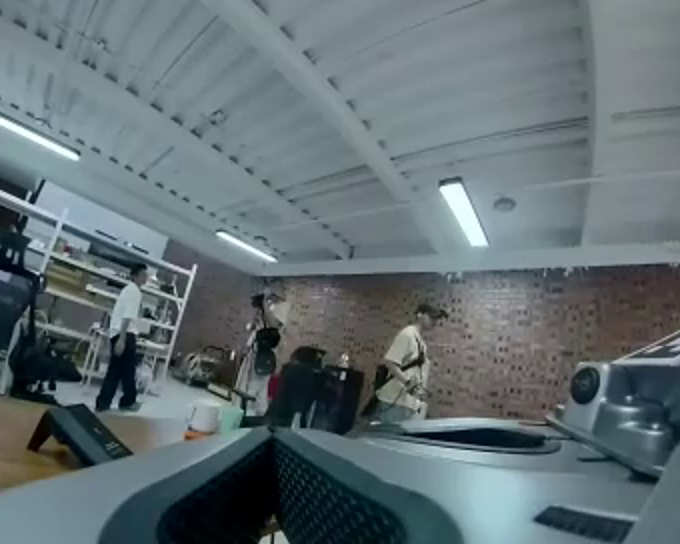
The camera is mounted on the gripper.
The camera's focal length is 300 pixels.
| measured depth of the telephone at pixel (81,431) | 40.0 cm |
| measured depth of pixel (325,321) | 450.9 cm |
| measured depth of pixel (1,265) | 77.3 cm |
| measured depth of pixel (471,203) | 248.0 cm |
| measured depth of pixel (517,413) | 291.5 cm |
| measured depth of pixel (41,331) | 225.5 cm |
